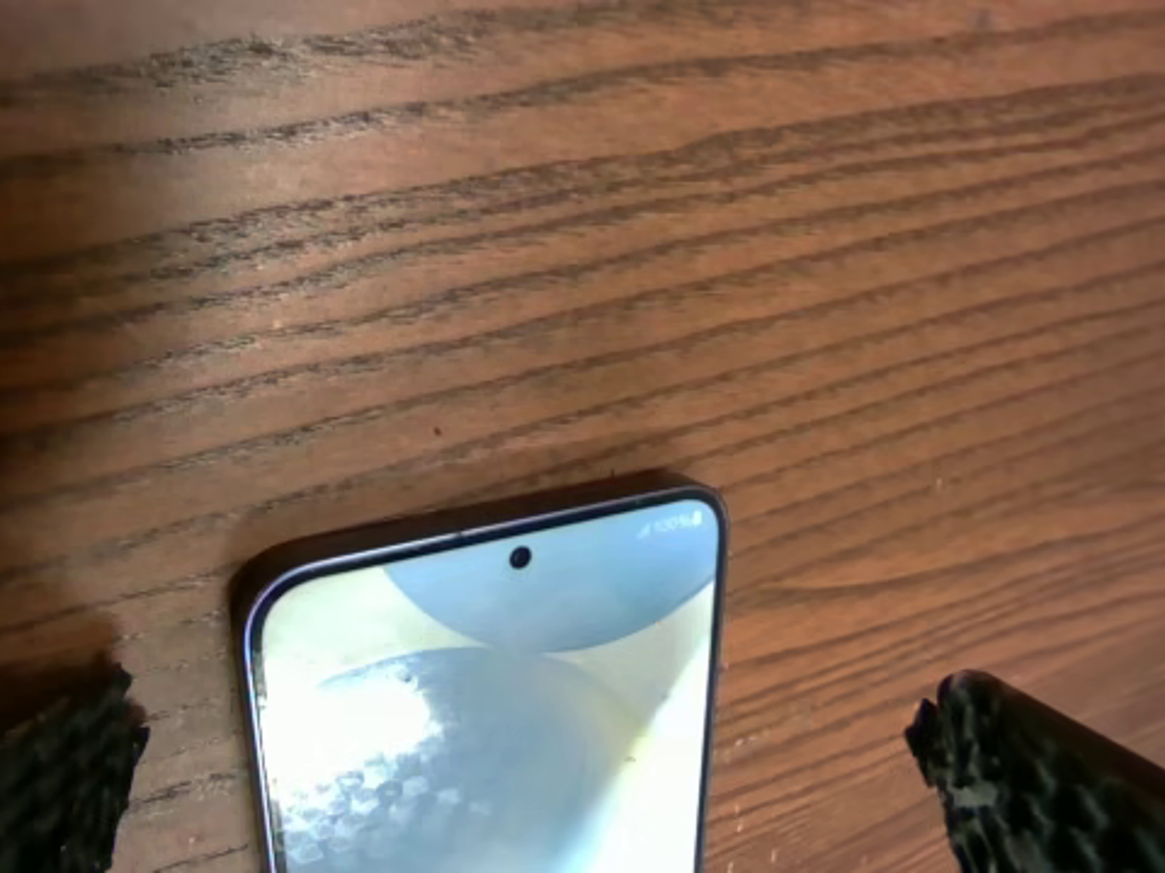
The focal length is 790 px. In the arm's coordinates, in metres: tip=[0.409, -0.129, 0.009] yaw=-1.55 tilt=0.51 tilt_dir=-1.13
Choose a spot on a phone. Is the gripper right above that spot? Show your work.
Phone: at (476, 643)
Spot straight below the gripper: (438, 649)
Gap right in the image ≈ 0.005 m
Gap up in the image ≈ 0.000 m
Image right, in the arm's axes = (cos(yaw), sin(yaw)) = (cos(-1.55), sin(-1.55)) = (0.021, -1.000)
Image up, in the arm's axes = (-sin(yaw), cos(yaw)) = (1.000, 0.021)
Move = gap right × image right + gap up × image up = 0.005 × (0.021, -1.000) + 0.000 × (1.000, 0.021) = (0.000, -0.005) m
New position = tip + move = (0.409, -0.129) + (0.000, -0.005) = (0.409, -0.134) m
Length of the move = √(0.000² + (-0.005)²) = 0.005 m
Lined up (within 0.02 m)? 0.005 < 0.02, so yes
